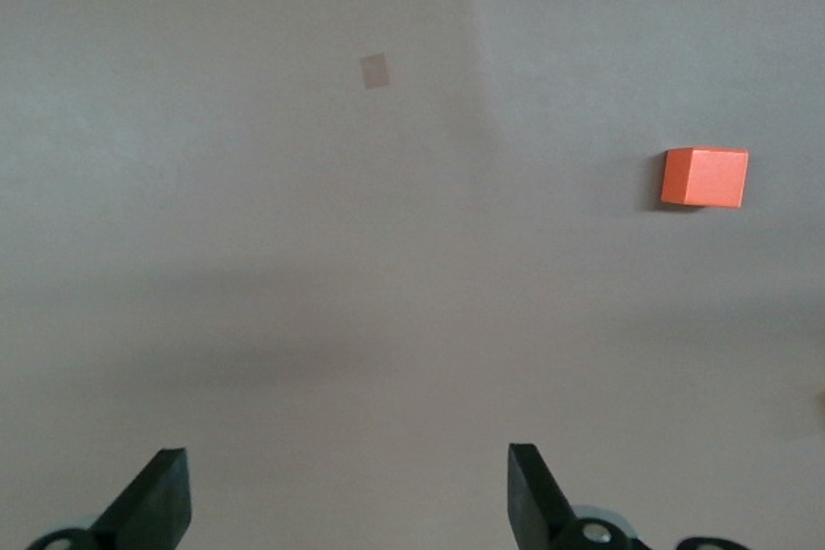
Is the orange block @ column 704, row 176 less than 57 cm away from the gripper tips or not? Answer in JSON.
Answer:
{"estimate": true}
